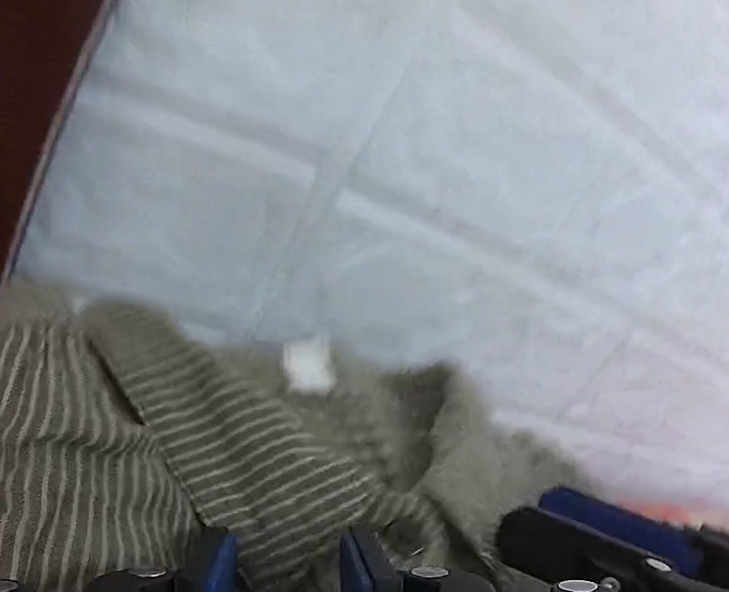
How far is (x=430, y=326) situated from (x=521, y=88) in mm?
108

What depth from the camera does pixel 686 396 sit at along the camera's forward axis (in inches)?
16.16

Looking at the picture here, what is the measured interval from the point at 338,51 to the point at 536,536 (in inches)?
6.48

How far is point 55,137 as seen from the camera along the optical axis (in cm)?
17.8

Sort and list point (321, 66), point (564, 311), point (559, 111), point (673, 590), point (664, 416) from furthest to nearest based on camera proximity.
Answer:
point (664, 416) > point (564, 311) > point (559, 111) > point (321, 66) > point (673, 590)

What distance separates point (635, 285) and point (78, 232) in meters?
0.257

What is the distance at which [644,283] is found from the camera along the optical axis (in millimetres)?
325

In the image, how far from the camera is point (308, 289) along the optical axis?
0.254 m

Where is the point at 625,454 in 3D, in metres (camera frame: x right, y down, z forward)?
(0.177, 0.101, 0.423)

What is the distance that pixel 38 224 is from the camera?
19.7cm

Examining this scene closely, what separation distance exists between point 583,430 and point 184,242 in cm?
27.0

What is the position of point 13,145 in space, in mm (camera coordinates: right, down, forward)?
(-95, -44, 167)

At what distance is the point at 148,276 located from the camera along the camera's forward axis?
0.739 feet

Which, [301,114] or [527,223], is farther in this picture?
[527,223]

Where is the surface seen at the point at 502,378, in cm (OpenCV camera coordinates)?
(6.8, 3.9, 32.7)

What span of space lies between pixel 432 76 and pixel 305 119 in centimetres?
4.5

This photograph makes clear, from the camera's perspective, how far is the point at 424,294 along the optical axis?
277mm

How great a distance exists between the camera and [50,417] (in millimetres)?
139

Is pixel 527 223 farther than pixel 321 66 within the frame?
Yes

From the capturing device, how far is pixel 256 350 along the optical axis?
0.254 metres

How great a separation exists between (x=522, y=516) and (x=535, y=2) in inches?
6.75

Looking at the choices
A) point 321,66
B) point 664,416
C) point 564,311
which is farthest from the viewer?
point 664,416
